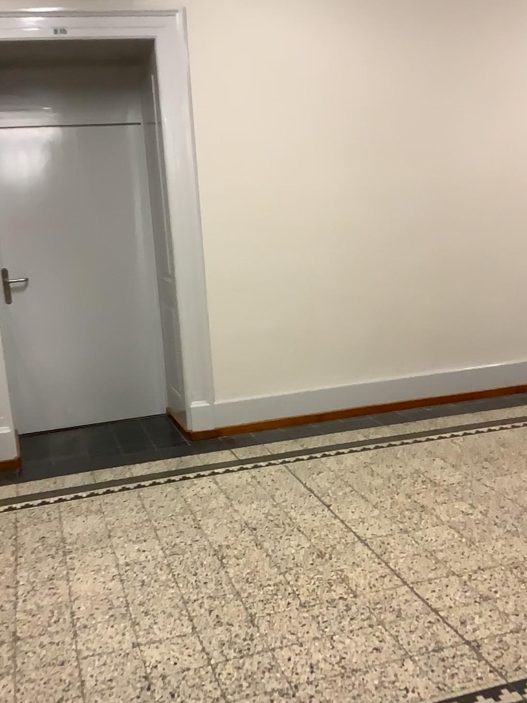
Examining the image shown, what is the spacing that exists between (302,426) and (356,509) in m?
1.39

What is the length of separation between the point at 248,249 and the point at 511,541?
236 cm

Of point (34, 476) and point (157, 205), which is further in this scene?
point (157, 205)

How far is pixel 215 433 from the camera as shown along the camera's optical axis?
4.75m

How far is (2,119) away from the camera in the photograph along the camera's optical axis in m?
4.68

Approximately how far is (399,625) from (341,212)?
2.85m

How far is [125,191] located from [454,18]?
2.34 m

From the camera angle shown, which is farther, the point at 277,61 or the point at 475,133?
the point at 475,133

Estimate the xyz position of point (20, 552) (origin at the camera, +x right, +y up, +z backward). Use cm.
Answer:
(-106, -87, -331)

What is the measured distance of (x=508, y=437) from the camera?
4.44m

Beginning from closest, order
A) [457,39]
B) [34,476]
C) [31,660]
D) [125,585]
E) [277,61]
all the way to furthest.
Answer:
1. [31,660]
2. [125,585]
3. [34,476]
4. [277,61]
5. [457,39]

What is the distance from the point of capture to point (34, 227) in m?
4.87

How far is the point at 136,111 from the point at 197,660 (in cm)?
354

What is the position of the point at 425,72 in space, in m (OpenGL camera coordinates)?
(1.01, 1.75, -4.83)

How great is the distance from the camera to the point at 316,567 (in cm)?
305

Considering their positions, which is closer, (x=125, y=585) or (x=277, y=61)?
(x=125, y=585)

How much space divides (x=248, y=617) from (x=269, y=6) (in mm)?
3432

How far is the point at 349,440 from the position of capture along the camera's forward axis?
4.58 meters

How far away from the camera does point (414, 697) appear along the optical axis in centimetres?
223

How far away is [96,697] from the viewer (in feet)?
7.58

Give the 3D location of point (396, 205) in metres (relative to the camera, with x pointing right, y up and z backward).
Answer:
(0.85, 0.93, -4.92)

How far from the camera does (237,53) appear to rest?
447 centimetres

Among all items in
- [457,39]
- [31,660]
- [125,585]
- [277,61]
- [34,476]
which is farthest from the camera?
[457,39]
